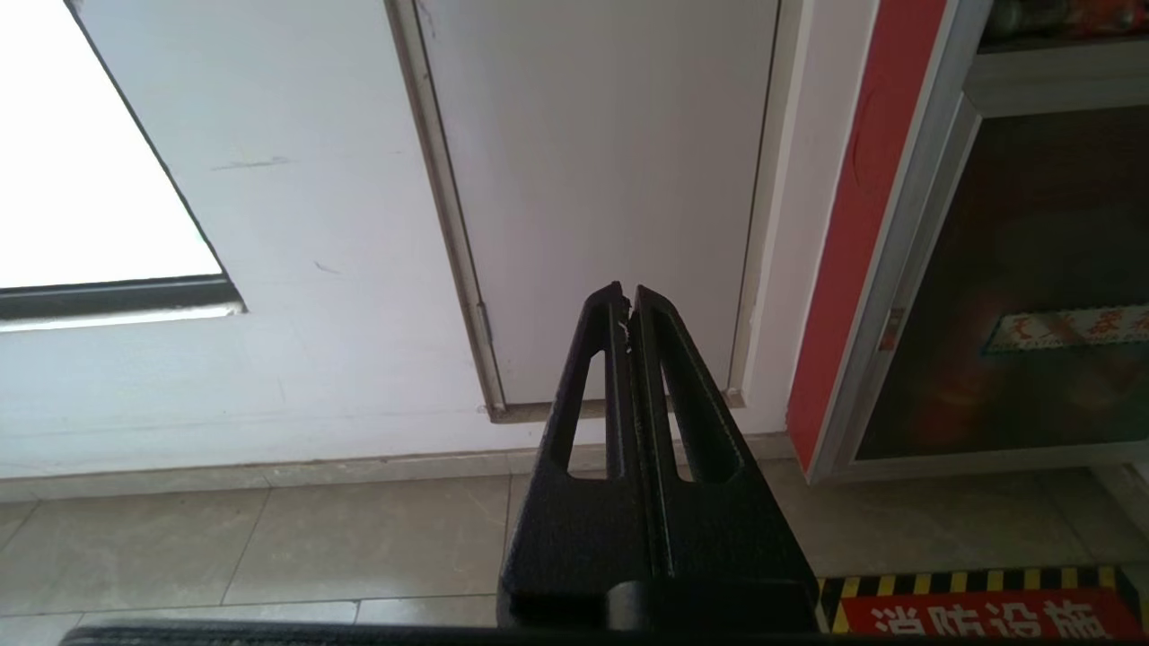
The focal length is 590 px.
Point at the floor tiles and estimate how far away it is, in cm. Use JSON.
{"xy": [270, 537], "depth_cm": 136.6}
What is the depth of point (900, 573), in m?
1.200
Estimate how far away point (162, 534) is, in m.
1.409
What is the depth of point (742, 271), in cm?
112.6
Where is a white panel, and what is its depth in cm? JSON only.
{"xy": [592, 179], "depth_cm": 99.6}
